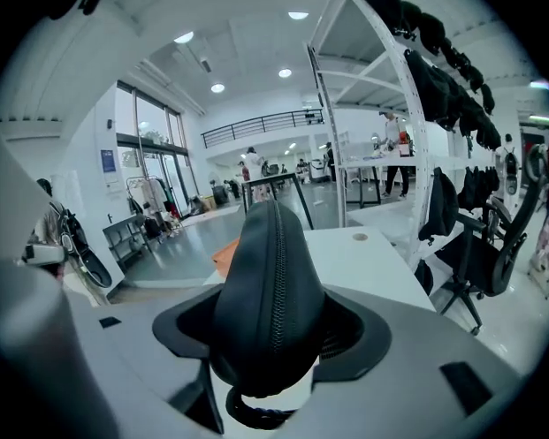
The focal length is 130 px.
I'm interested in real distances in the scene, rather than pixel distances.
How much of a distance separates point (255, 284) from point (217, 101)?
7504 mm

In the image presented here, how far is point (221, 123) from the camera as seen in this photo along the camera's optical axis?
4.948m

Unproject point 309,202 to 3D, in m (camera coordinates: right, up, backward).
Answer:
(0.770, 0.364, -2.823)

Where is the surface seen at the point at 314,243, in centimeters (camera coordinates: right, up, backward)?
(15.1, -9.1, -49.0)

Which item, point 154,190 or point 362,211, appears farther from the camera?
point 154,190

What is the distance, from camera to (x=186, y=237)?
93.65 inches

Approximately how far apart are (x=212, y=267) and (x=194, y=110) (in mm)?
6586

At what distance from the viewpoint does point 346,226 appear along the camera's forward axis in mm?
926

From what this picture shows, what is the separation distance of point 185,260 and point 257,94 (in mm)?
6923

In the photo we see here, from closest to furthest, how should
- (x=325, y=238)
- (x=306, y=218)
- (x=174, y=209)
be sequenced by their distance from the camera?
(x=325, y=238) → (x=306, y=218) → (x=174, y=209)

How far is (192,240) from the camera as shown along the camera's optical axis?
2152 mm

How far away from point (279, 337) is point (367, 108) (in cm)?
127.9

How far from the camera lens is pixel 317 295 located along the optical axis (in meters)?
0.077

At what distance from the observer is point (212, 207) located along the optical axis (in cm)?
451.9

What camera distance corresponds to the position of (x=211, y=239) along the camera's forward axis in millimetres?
2012

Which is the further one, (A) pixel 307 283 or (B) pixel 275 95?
(B) pixel 275 95

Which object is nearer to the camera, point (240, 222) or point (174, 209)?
point (240, 222)

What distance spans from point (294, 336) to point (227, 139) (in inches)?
262.27

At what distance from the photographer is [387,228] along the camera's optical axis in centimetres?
60.2

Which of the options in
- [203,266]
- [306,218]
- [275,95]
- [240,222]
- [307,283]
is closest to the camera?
[307,283]

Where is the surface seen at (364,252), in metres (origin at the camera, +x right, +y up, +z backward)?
(0.285, -0.104, -0.370)

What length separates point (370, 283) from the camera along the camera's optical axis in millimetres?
264

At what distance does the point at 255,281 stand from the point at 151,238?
3423 millimetres
